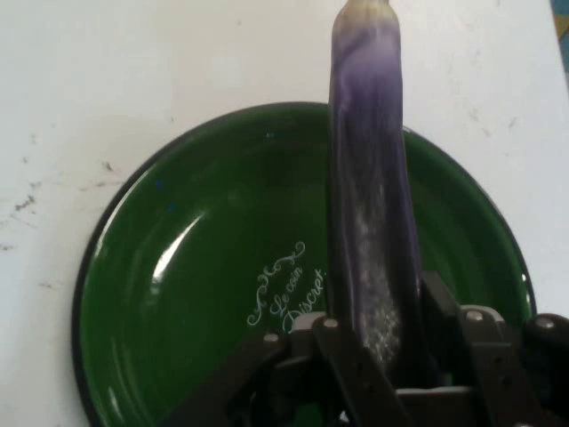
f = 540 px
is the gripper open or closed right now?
closed around an eggplant
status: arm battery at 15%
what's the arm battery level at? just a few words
15%
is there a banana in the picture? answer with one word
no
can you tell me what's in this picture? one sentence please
a black robot gripper is holding a long purple eggplant over a green plate with white lettering on a scuffed white table.
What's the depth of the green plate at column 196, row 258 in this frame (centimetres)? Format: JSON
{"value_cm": 29.5}
